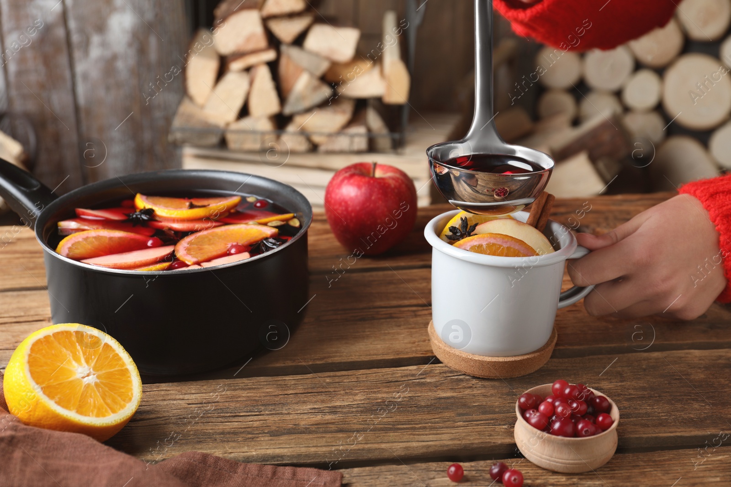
How long is the ladle bowl @ (487, 182), measured along its longest visible side, in inches?
3.3
how wide the white enamel mug @ (499, 292) is, in inches?
4.6
Estimate the real-world distance between the white enamel mug @ (499, 292) and the ladle bowl @ (487, 182). Measure in inches.
3.1
the wooden bowl @ (565, 446), width
Measure in inches.
2.6
What depth does the camera see the ladle bowl @ (487, 182) at, in inches?
24.0
